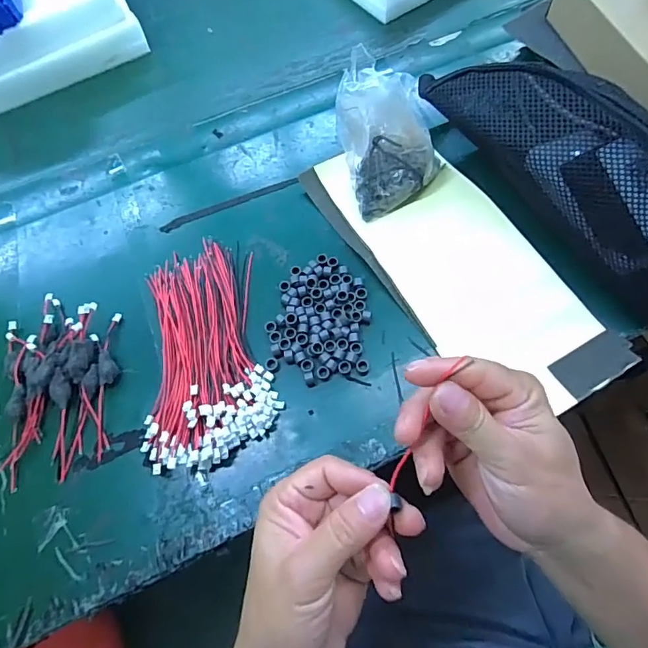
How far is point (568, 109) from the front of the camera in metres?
0.346

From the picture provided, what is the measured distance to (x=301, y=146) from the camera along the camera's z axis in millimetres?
463

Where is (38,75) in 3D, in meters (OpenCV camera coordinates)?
(-0.336, -0.294, 0.498)

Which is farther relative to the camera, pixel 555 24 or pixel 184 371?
pixel 555 24

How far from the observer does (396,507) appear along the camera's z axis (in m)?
0.259

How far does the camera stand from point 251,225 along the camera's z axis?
1.428ft

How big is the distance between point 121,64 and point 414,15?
1.263 ft

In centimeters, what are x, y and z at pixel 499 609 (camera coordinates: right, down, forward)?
(14.1, 22.2, 40.7)

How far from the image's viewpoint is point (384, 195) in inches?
15.84

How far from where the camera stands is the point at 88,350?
1.278 feet

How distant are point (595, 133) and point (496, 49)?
0.682ft

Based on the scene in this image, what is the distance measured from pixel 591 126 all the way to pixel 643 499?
0.605 metres

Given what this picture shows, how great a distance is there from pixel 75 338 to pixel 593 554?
1.263 feet

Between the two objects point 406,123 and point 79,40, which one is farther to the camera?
point 79,40

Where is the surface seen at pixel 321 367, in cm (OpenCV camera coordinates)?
(-0.2, 3.0, 37.2)

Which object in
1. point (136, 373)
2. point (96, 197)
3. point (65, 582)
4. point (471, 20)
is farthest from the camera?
point (471, 20)

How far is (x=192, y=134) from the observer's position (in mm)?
483

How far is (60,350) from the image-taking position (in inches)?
15.03

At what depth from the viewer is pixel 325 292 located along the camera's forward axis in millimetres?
392

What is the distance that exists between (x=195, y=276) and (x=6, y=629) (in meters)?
0.264

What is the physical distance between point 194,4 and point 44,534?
2.055 feet

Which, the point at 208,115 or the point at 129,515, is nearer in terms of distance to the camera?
the point at 129,515

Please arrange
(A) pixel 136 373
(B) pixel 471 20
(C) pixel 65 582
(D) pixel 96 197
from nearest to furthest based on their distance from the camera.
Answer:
(C) pixel 65 582, (A) pixel 136 373, (D) pixel 96 197, (B) pixel 471 20
